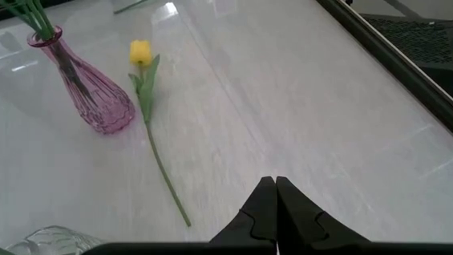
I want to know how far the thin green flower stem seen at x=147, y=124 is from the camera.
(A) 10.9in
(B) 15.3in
(B) 15.3in

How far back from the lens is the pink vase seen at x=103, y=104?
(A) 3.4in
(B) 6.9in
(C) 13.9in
(C) 13.9in

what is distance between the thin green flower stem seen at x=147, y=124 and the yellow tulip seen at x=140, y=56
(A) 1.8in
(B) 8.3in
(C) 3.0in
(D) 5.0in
(D) 5.0in

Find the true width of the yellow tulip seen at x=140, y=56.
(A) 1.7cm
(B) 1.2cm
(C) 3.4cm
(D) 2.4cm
(C) 3.4cm

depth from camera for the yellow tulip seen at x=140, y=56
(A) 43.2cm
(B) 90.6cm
(A) 43.2cm

